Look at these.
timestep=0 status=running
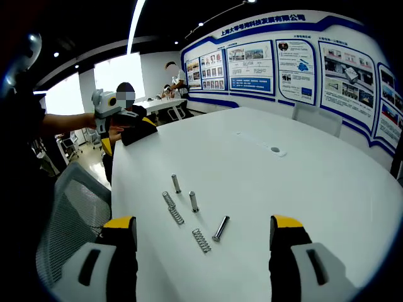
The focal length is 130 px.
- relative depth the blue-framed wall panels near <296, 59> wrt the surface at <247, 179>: 87 cm.
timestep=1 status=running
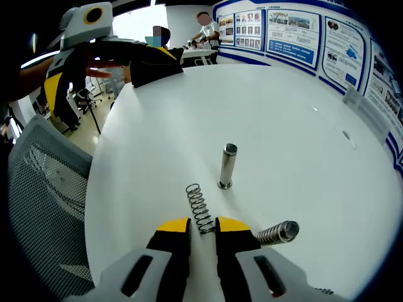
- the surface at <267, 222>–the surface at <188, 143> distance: 15 cm.
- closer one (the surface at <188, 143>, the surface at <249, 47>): The surface at <188, 143>.
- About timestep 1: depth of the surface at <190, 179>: 15 cm.
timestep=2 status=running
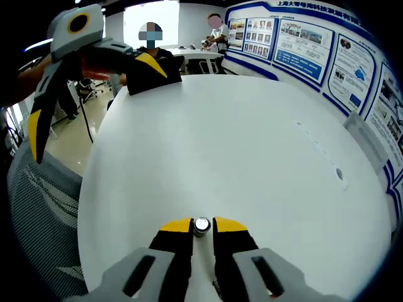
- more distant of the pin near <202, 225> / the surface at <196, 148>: The surface at <196, 148>.
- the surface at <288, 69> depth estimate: 165 cm.
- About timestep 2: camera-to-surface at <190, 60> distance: 197 cm.
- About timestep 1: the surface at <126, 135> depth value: 22 cm.
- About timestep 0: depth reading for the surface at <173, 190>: 34 cm.
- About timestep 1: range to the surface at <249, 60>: 245 cm.
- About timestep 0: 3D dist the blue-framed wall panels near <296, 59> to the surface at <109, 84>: 495 cm.
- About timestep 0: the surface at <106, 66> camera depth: 272 cm.
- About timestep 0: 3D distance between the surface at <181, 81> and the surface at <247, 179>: 263 cm.
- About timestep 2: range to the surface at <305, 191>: 19 cm.
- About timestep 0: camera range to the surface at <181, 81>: 238 cm.
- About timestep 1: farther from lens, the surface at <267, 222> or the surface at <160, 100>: The surface at <160, 100>.
